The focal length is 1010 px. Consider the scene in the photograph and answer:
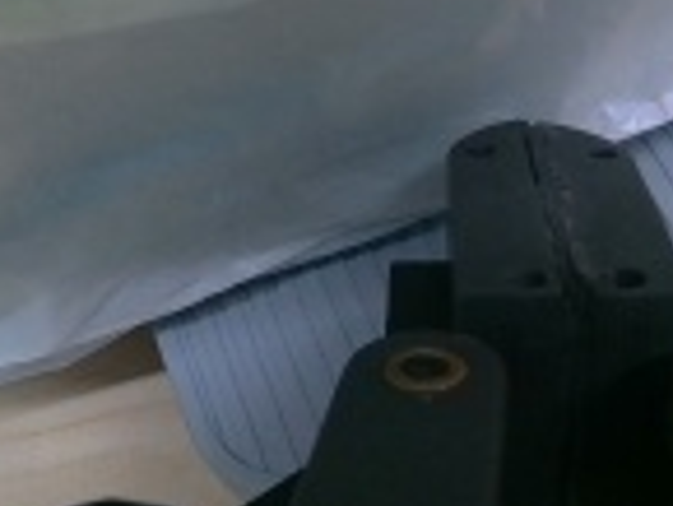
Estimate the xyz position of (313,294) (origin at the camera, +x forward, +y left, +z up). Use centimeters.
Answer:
(12.1, 0.2, -0.5)

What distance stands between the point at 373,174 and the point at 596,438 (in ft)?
0.107

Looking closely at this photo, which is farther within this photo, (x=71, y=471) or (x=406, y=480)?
(x=71, y=471)

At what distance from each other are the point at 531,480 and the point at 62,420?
0.076 meters

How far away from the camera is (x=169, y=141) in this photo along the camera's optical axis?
0.310ft

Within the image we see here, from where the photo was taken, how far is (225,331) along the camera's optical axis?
120mm

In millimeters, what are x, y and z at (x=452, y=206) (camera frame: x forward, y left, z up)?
(89, -10, 4)

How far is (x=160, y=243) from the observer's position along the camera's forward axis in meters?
0.104

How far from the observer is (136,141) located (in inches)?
3.65

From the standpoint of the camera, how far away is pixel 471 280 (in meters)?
0.079

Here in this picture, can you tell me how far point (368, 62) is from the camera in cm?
9.4

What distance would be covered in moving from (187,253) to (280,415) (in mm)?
20

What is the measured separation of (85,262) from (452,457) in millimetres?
51

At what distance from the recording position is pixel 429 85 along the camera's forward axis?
0.098m

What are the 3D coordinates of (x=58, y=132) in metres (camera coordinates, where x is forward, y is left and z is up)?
(0.086, 0.023, 0.010)

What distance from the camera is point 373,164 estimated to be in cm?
9.5

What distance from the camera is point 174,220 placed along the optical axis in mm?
103

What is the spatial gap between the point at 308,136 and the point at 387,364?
0.116 feet
